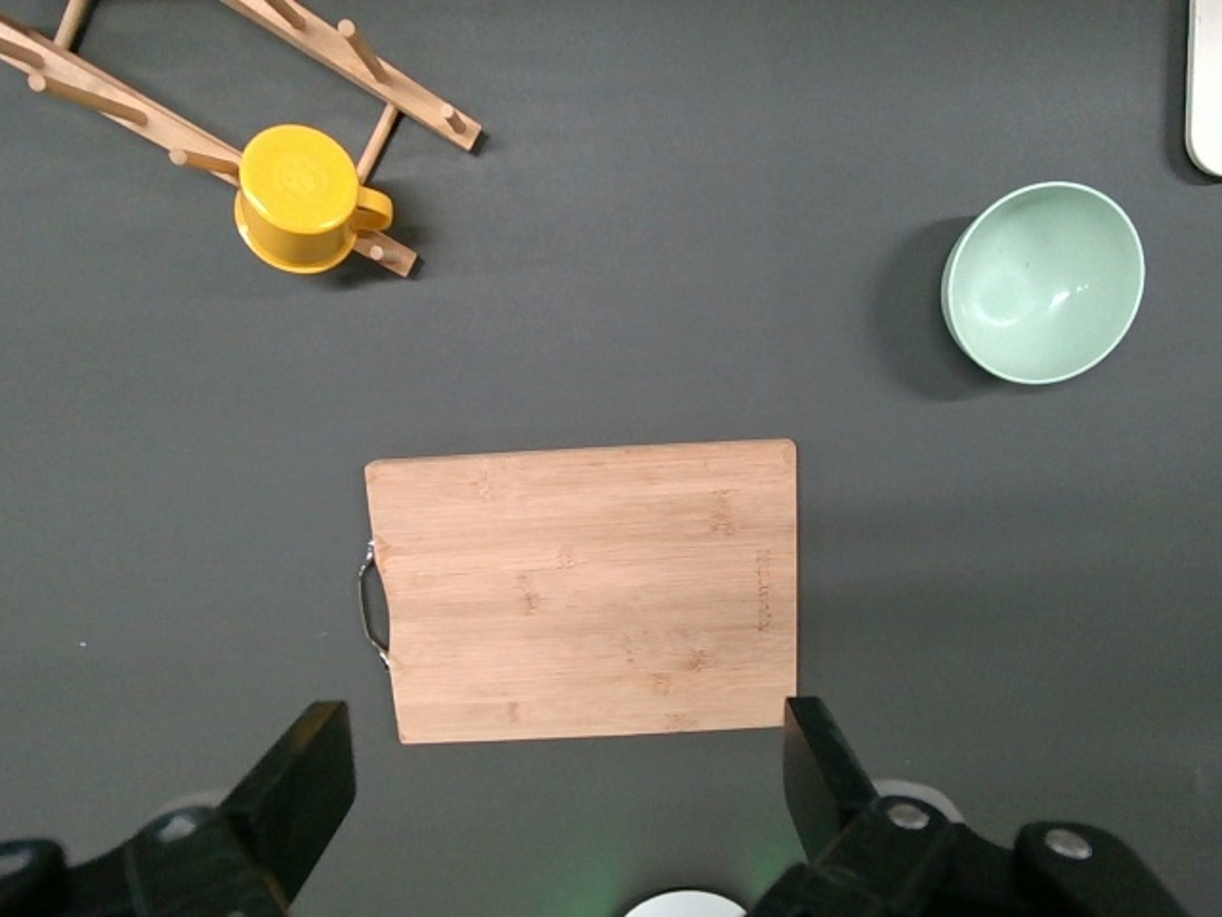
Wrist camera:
width (the cutting board at (583, 591)) (inches): 12.8
depth of the cutting board at (583, 591) (inches): 23.1
